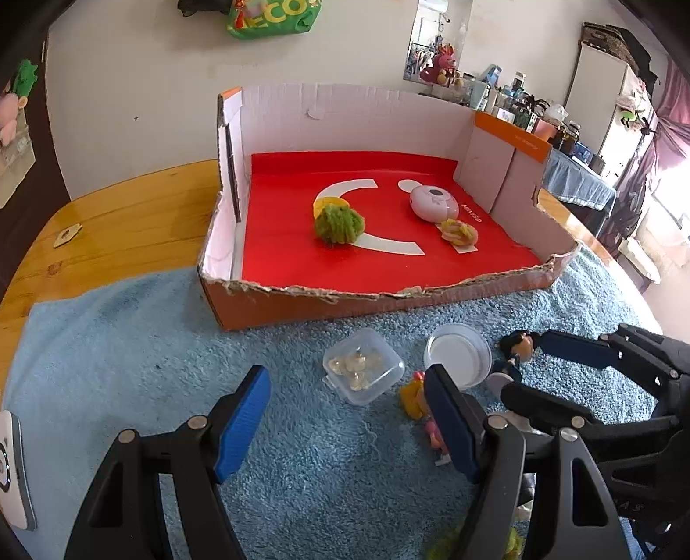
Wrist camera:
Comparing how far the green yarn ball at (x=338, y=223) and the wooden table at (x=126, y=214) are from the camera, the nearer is the green yarn ball.
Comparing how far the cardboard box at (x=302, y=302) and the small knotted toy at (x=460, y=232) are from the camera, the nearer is the cardboard box.
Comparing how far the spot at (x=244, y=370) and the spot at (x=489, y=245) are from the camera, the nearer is the spot at (x=244, y=370).
